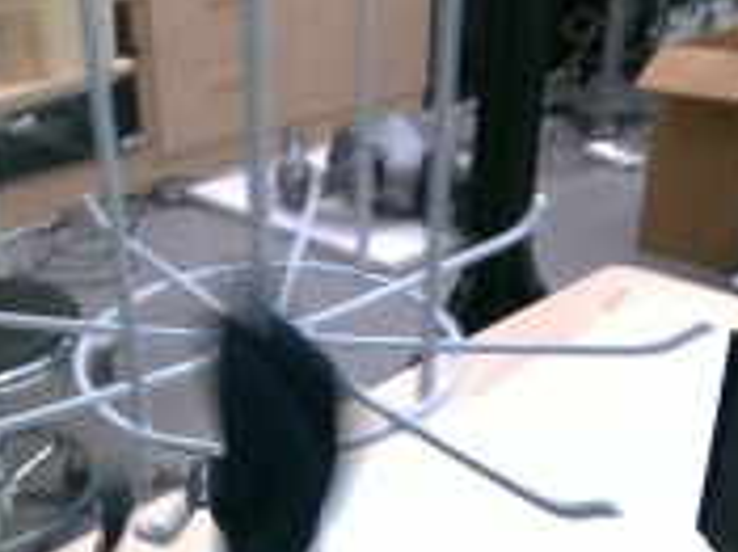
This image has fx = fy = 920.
From this vantage point, how far off is pixel x=478, y=301 in m? Answer in JSON.
=> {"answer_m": 1.57}
Pixel x=655, y=267: less than 4 meters from camera? Answer in JSON.
=> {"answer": true}
What is the Euclidean distance between pixel x=592, y=246 and pixel x=149, y=217 in m? Answer in JSON.
=> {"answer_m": 1.25}
Need to know if pixel x=234, y=94 is further from the camera than pixel x=238, y=225. Answer in JSON.
=> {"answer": true}
Camera-to-pixel x=149, y=217 range in m? Answer in JSON.
=> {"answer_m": 2.69}
Pixel x=238, y=225 to pixel x=478, y=301, how far in m? Answer in JSON.
=> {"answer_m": 1.21}
please estimate depth for pixel x=723, y=107
In m, please. Answer in JSON.
=> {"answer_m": 2.23}
Range to pixel x=592, y=246 in m? Answer in JSON.
=> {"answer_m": 2.50}
